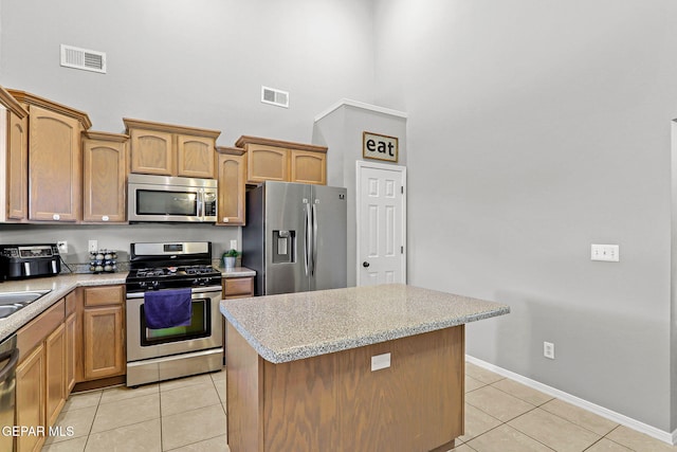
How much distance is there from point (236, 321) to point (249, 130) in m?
3.19

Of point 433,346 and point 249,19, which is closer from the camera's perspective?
point 433,346

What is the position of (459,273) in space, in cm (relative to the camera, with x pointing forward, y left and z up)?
(369, -125, -49)

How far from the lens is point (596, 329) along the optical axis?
8.60ft

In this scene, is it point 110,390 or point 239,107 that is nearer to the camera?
point 110,390

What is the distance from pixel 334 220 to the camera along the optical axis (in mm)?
3844

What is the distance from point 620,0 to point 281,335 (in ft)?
10.3

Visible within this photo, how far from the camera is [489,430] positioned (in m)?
2.42

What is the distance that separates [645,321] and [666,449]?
2.51 feet

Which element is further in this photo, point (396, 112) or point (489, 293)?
point (396, 112)

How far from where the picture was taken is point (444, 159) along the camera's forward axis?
387 cm

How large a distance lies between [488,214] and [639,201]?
117cm

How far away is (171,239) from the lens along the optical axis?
12.5 feet

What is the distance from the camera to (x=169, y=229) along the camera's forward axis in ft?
12.5

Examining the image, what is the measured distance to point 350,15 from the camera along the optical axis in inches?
199

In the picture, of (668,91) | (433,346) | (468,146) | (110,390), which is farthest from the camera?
(468,146)

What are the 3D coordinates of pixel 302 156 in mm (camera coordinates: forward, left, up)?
(4125, 421, 805)

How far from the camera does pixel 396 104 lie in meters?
4.63

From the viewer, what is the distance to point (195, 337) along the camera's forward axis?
3.26 m

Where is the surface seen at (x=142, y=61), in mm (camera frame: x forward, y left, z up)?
(3770, 2067, 1727)

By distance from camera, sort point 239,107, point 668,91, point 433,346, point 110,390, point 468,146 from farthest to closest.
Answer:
1. point 239,107
2. point 468,146
3. point 110,390
4. point 668,91
5. point 433,346

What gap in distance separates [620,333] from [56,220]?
437cm

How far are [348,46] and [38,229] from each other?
13.8 feet
